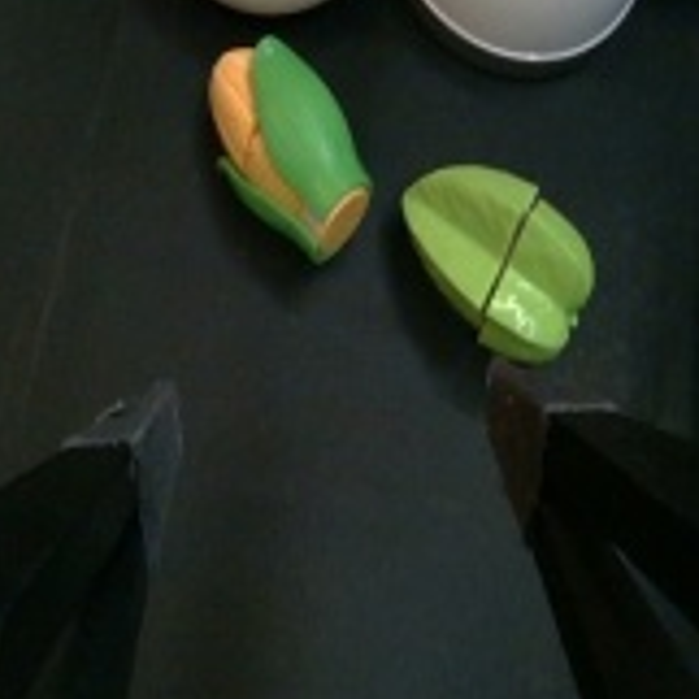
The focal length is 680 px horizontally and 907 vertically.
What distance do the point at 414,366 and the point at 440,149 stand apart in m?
0.08

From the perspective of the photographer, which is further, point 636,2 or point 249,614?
point 636,2

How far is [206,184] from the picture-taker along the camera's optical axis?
0.939 ft

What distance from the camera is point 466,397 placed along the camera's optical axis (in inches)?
11.02

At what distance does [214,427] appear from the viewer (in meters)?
0.26

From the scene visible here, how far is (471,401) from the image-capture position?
11.01 inches

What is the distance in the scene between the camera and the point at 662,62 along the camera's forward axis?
13.22 inches

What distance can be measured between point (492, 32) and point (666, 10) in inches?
4.17

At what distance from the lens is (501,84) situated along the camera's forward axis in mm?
319

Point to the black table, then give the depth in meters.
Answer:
(2, 206), 0.270 meters

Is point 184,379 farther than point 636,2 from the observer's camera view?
No

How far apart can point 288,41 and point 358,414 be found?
0.441 ft

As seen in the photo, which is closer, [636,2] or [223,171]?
[223,171]

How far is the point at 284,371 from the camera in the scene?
0.27m

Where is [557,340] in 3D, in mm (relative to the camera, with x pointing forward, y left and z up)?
(260, -77, 3)

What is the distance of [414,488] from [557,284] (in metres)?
0.08

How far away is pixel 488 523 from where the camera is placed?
269 mm

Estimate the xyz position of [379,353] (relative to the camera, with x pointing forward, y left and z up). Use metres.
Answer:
(0.279, -0.012, -0.001)
